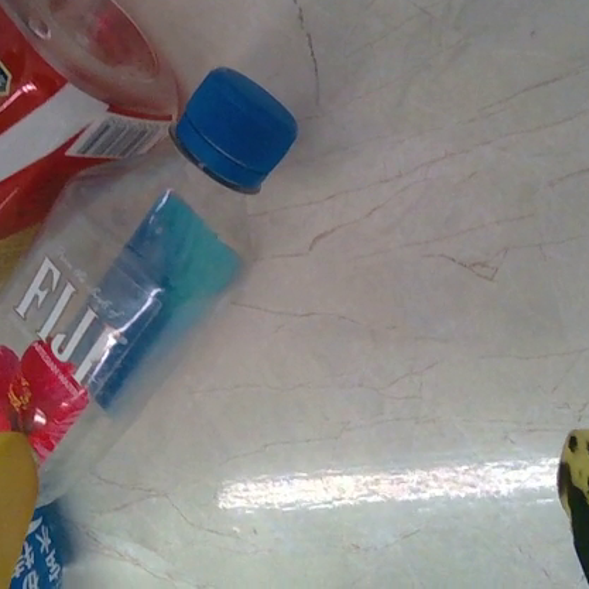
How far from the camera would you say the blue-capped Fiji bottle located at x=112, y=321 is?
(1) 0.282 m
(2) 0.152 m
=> (2) 0.152 m
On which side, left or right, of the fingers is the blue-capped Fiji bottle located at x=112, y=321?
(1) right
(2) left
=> (2) left
